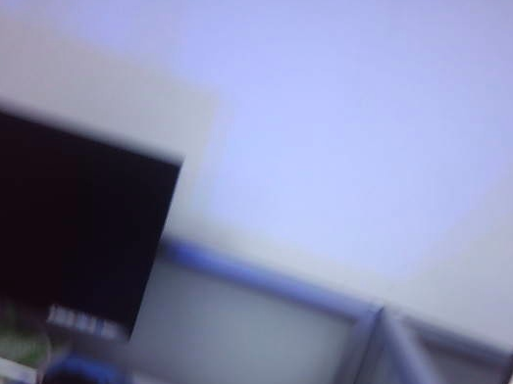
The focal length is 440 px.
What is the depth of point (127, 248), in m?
0.737
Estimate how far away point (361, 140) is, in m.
0.811
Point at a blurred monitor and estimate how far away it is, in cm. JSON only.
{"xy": [73, 226], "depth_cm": 73.2}
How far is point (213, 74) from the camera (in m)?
0.806
